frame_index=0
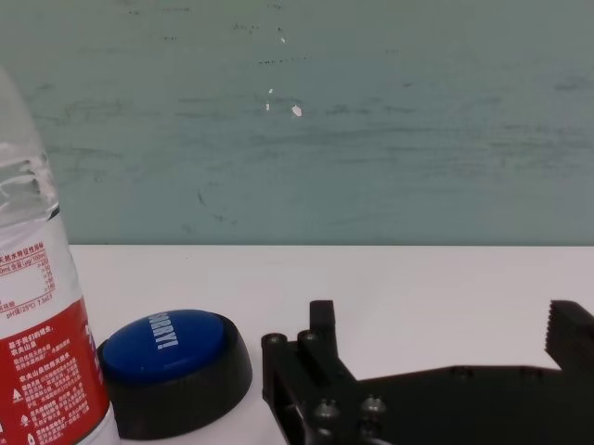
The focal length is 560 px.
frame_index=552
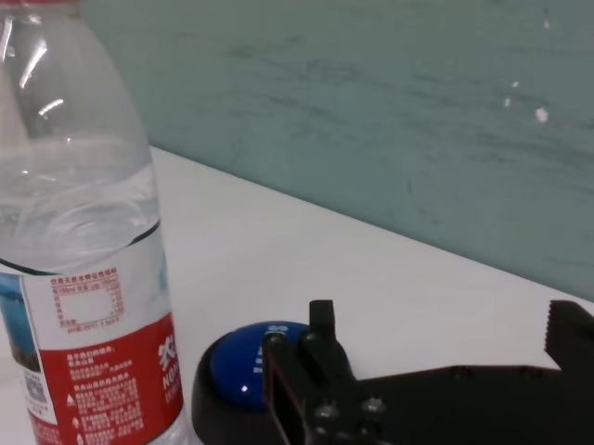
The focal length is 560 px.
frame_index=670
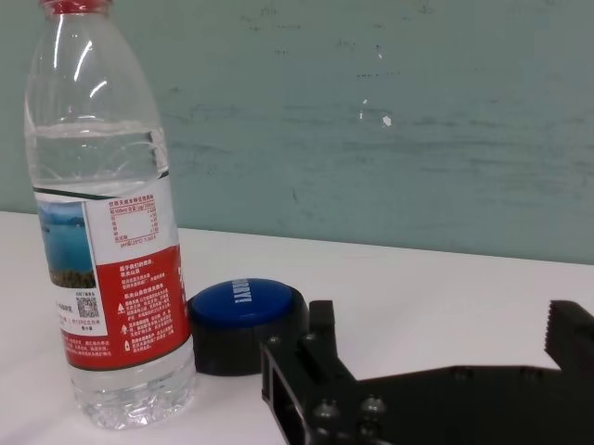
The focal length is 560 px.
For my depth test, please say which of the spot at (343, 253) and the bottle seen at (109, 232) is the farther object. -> spot at (343, 253)
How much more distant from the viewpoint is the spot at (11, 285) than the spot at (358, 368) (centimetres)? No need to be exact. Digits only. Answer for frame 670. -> 19
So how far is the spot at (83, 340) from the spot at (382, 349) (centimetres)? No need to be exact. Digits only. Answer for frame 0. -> 18
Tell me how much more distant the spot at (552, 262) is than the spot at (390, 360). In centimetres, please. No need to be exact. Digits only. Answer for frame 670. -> 14
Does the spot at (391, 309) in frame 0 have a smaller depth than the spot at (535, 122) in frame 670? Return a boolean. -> True
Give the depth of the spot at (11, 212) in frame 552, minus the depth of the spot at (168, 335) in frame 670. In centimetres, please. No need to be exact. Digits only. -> -10
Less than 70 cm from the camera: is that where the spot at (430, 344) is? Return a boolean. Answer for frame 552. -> True
